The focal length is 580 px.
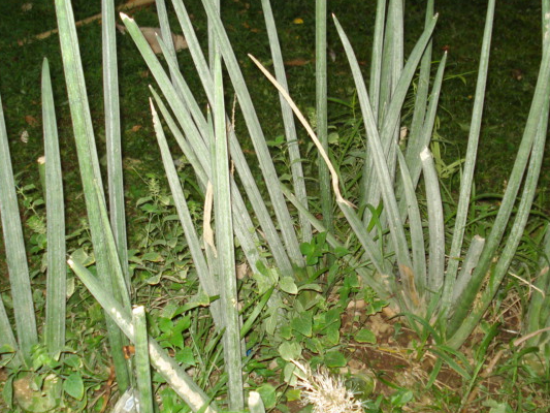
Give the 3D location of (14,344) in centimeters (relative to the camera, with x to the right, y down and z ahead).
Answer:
(-68, 36, 150)

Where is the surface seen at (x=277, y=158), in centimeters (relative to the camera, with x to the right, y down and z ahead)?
(1, -21, 253)

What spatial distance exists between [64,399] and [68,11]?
1.06m

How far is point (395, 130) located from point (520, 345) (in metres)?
0.72

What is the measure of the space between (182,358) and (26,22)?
3028 millimetres

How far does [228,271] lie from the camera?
1.10 m

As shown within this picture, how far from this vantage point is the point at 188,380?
1.23m

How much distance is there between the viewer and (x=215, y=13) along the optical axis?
134 centimetres

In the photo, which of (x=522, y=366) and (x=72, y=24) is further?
(x=522, y=366)

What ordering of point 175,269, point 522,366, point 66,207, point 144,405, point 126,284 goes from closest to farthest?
1. point 144,405
2. point 126,284
3. point 522,366
4. point 175,269
5. point 66,207

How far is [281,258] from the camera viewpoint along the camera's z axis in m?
1.65

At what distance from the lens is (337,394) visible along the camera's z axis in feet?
4.48

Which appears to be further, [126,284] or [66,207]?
[66,207]

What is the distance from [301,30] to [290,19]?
7.8 inches

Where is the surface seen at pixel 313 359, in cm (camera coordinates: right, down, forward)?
(11, 42, 159)

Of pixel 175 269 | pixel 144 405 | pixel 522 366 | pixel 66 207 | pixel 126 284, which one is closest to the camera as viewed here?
pixel 144 405

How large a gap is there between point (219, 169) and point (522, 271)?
124cm

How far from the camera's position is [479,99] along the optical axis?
134 cm

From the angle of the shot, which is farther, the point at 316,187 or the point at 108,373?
the point at 316,187

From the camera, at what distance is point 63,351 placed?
1518 mm

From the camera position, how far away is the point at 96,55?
3363 millimetres

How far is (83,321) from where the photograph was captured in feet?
5.94

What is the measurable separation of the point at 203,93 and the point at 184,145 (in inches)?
71.4
